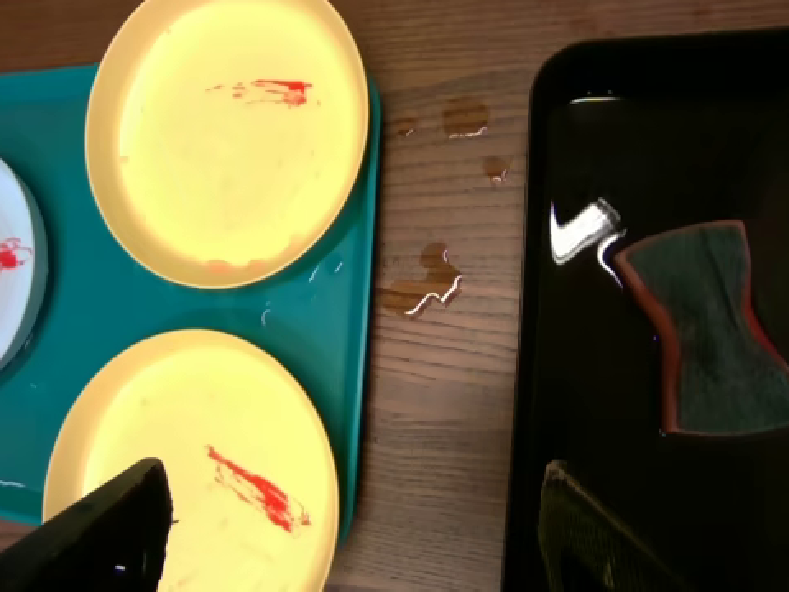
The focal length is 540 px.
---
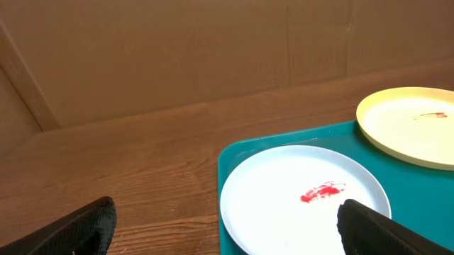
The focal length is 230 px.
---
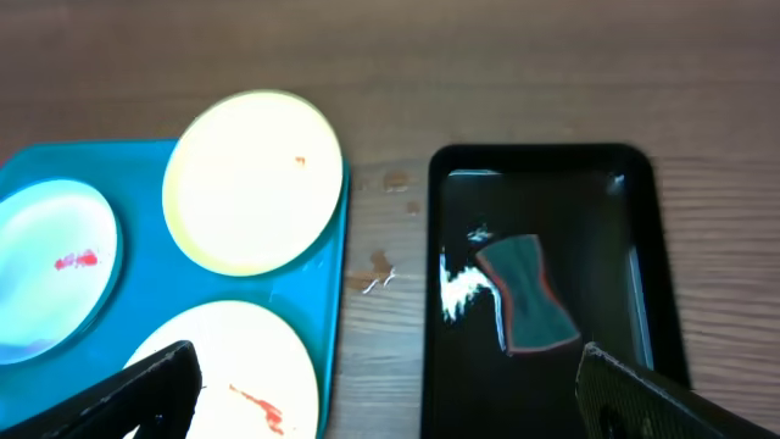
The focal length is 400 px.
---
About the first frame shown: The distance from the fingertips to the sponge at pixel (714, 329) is 19.9 centimeters.
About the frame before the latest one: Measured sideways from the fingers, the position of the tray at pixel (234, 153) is 1.1 centimeters to the right.
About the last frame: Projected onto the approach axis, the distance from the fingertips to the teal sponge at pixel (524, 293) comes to 18.6 centimeters.
